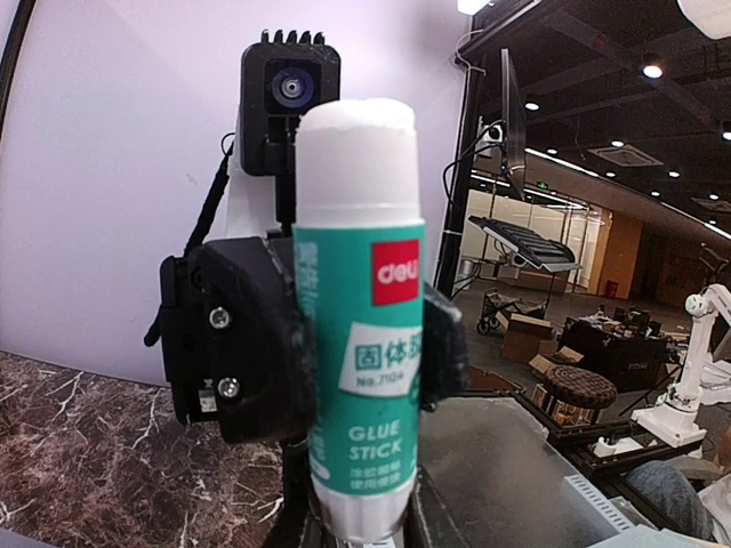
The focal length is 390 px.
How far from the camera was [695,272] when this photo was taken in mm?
4474

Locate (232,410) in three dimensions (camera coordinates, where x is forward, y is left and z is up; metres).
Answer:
(0.111, 0.038, -0.041)

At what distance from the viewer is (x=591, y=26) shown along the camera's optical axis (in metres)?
2.328

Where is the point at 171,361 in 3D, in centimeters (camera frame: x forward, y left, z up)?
(13.1, 6.7, -3.1)

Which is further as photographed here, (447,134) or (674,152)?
(674,152)

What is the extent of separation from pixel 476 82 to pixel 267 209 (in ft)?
2.345

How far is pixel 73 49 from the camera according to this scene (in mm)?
578

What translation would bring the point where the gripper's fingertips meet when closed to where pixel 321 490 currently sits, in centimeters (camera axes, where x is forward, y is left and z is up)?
(-1.9, 1.0, 0.9)

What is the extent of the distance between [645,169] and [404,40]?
543.3 cm

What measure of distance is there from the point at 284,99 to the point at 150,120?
67.5 centimetres

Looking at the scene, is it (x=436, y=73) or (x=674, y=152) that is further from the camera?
(x=674, y=152)

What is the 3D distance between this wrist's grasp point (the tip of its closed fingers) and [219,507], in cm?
42.0

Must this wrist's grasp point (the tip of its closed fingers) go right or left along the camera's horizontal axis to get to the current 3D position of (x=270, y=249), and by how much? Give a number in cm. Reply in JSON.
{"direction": "left", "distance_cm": 2.7}

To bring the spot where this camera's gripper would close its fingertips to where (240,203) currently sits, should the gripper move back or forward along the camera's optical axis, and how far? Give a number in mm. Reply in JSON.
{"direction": "forward", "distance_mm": 58}

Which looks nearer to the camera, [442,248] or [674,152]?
[442,248]

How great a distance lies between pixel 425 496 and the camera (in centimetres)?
7.5

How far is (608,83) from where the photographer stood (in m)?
3.096

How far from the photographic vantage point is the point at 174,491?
40.8cm

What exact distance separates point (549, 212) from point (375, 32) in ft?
14.775

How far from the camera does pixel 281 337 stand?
6.4cm

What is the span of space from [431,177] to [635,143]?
4.845 metres

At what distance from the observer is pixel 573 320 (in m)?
3.237

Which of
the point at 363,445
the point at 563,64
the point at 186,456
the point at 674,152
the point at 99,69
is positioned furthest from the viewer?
the point at 674,152

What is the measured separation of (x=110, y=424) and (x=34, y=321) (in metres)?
0.390

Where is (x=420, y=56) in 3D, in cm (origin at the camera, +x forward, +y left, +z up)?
(69.5, -13.0, 43.9)

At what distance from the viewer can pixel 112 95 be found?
2.026 feet

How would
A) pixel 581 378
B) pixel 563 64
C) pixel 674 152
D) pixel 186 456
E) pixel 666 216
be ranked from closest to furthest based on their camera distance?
pixel 186 456 → pixel 581 378 → pixel 563 64 → pixel 674 152 → pixel 666 216
